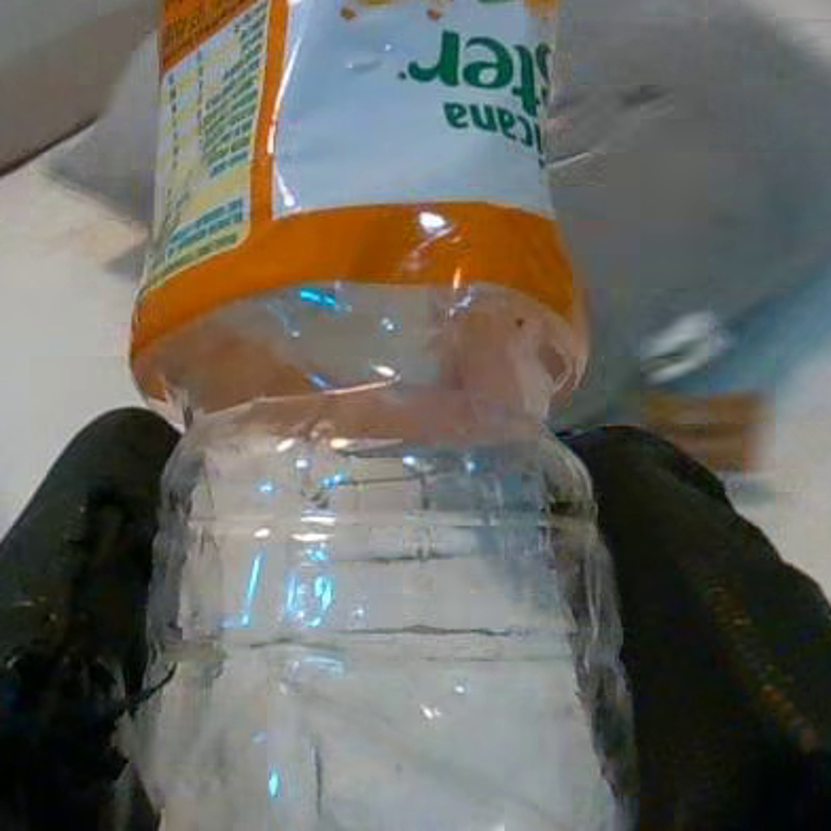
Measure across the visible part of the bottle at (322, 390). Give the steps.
Real size ≈ 4.3 cm
Endpoints: (145, 390), (567, 390)
Size in the image = 567 − 145 = 422 px
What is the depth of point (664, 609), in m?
0.07
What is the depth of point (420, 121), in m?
0.08
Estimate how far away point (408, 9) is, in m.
0.08
